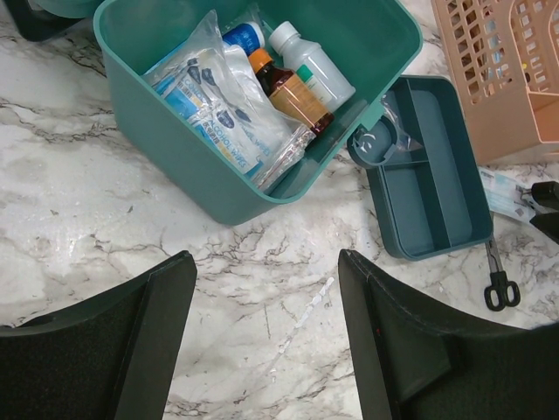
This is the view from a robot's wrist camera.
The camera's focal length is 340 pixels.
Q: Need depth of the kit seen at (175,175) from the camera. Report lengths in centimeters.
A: Roughly 28.1 centimeters.
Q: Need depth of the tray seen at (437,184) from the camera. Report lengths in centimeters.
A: Roughly 43.1 centimeters.
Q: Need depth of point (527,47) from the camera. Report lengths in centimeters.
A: Roughly 54.1 centimeters.
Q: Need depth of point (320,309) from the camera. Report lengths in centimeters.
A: Roughly 33.9 centimeters.
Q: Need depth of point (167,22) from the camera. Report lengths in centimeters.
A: Roughly 25.1 centimeters.
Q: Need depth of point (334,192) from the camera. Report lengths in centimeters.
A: Roughly 37.1 centimeters.
